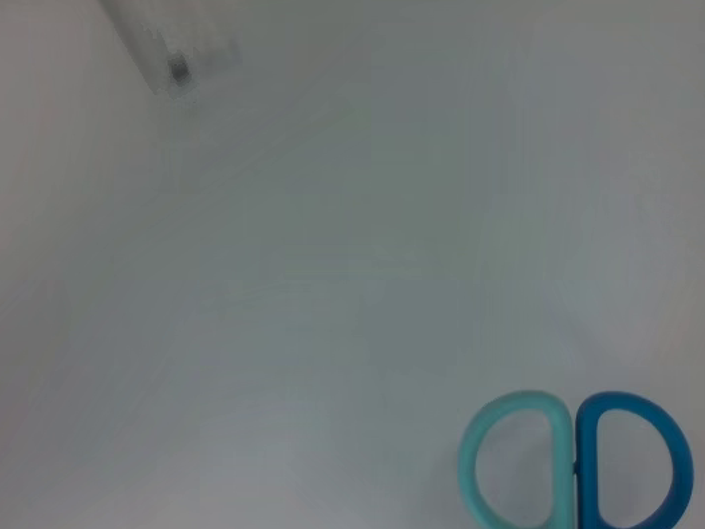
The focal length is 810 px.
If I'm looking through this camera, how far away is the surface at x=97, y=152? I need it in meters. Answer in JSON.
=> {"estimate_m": 0.266}
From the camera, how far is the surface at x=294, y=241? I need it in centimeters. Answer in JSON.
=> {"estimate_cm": 25.1}
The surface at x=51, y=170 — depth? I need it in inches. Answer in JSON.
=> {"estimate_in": 10.5}
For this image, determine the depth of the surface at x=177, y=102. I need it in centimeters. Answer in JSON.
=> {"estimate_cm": 26.7}
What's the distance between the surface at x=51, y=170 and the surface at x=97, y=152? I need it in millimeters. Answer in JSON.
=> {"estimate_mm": 16}
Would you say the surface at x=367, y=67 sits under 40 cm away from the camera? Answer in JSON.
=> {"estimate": true}
